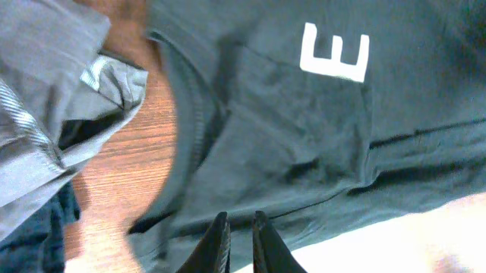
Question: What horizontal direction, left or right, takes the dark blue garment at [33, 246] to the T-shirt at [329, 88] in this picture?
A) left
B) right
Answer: B) right

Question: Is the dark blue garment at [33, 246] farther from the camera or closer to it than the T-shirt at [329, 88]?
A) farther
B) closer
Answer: B) closer

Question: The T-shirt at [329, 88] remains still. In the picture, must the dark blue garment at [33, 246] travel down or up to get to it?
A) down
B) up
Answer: B) up

